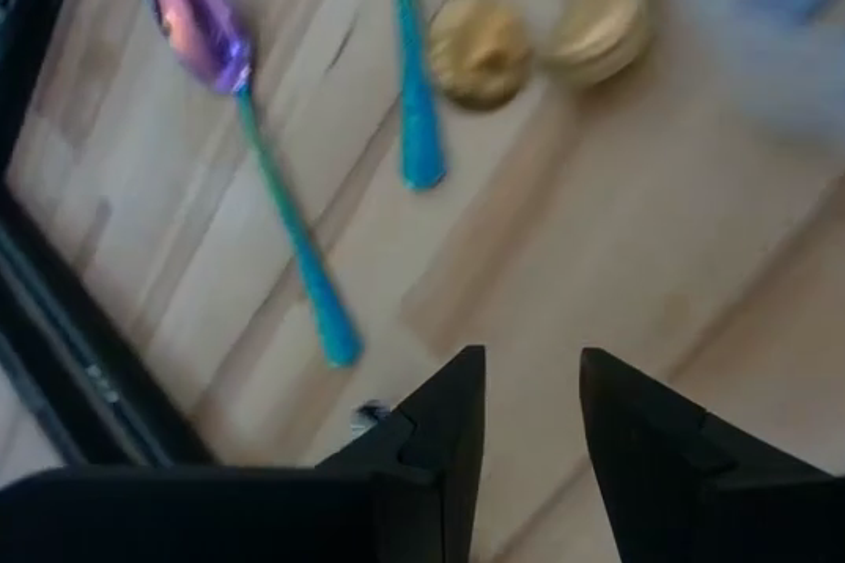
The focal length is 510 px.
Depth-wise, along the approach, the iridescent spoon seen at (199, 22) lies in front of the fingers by 5.7 inches.
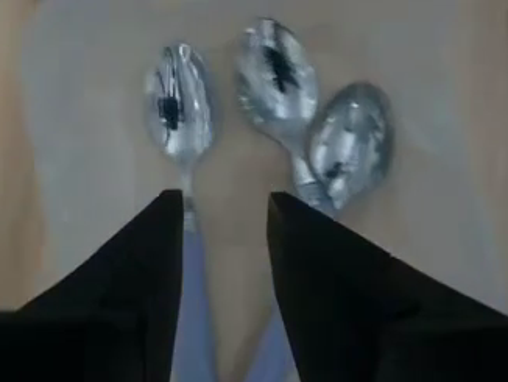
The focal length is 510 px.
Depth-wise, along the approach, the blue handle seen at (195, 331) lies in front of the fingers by 2.7 inches.
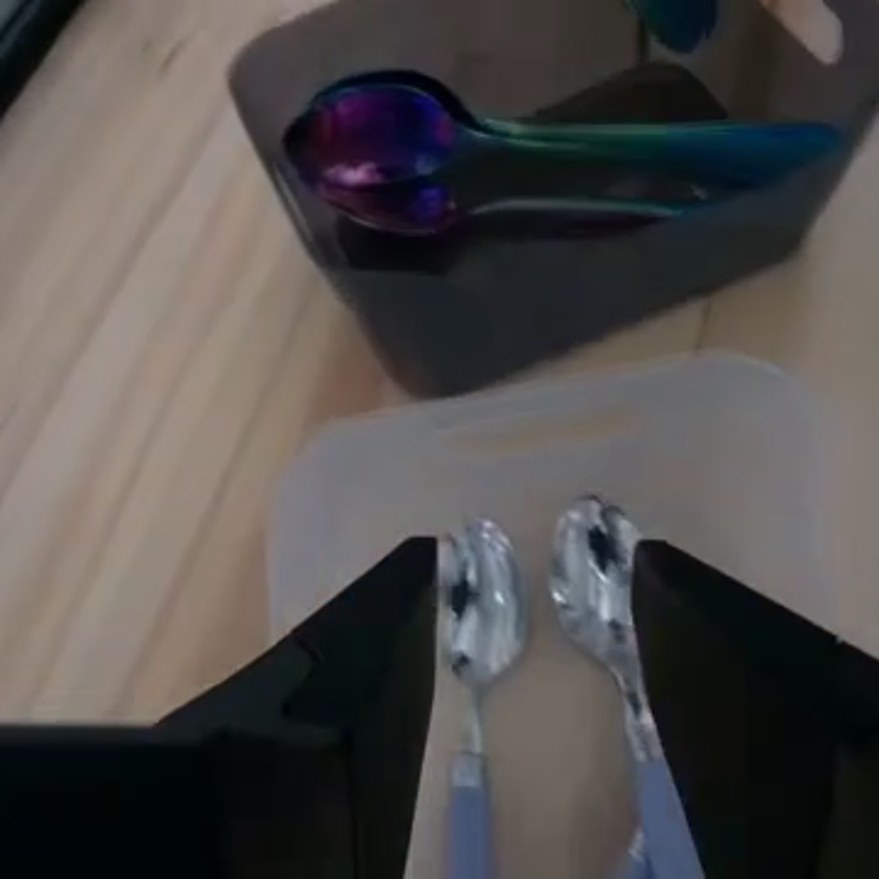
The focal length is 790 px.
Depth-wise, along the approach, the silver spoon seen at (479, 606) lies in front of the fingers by 4.7 inches.
